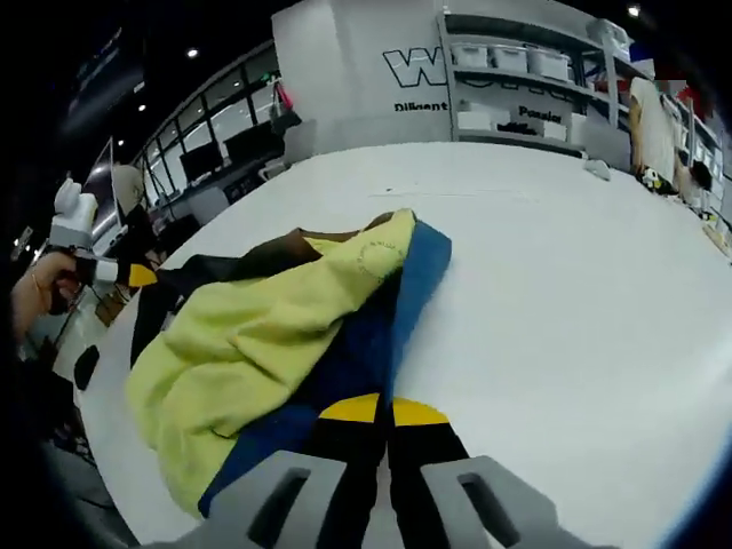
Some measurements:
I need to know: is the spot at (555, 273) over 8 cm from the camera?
yes
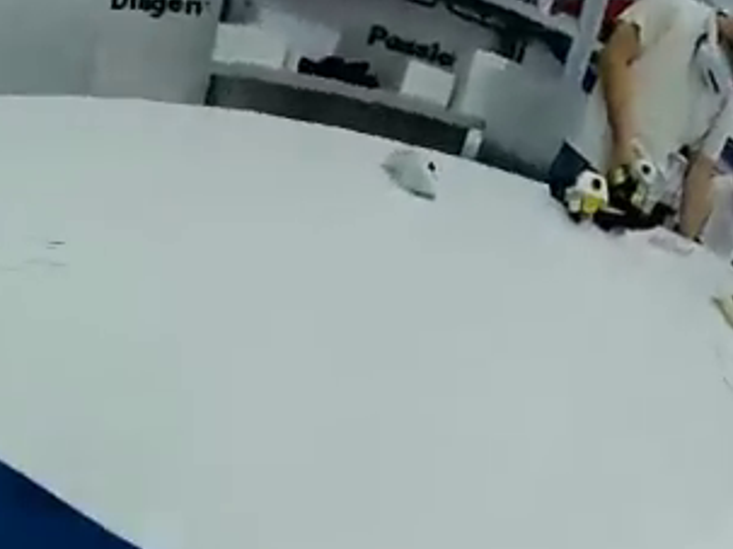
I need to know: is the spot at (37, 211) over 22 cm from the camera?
yes
